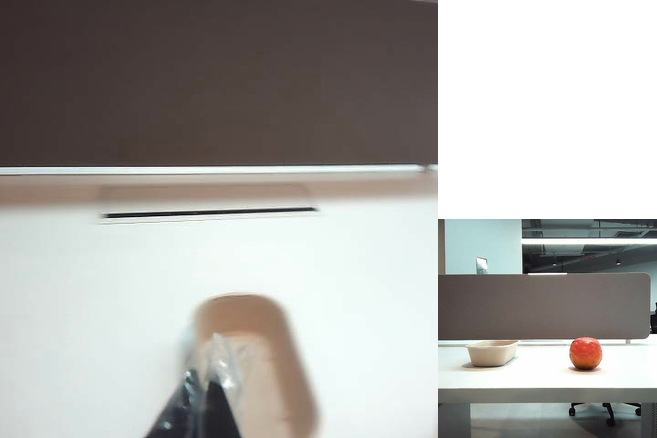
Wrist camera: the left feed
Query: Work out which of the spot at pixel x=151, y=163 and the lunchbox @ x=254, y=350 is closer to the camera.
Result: The lunchbox @ x=254, y=350.
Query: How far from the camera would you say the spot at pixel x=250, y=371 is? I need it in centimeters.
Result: 47.6 centimeters.
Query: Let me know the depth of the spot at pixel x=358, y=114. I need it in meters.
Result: 0.788 meters.
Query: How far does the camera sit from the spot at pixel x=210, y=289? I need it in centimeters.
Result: 59.1 centimeters.
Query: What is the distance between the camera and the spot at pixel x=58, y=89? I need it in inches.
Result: 27.4 inches.
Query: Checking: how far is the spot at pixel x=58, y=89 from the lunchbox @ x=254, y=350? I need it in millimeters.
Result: 519 millimeters.
